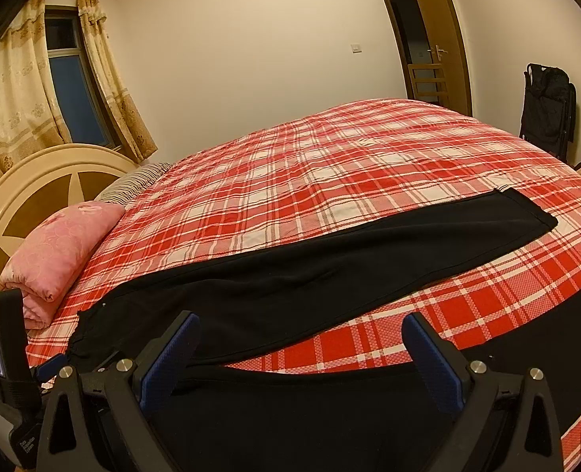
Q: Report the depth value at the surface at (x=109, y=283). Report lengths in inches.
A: About 17.2 in.
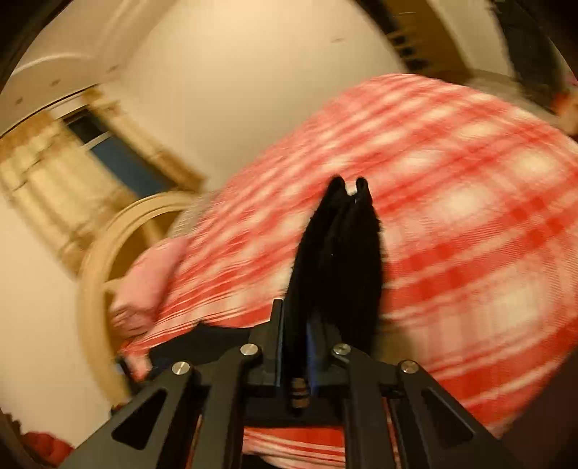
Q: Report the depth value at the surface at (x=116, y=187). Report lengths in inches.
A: About 53.5 in.
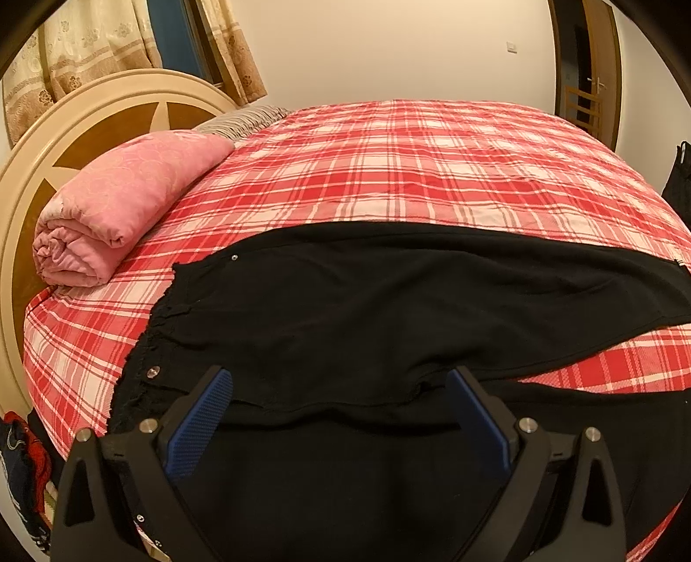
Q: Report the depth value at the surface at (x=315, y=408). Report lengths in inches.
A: About 6.5 in.
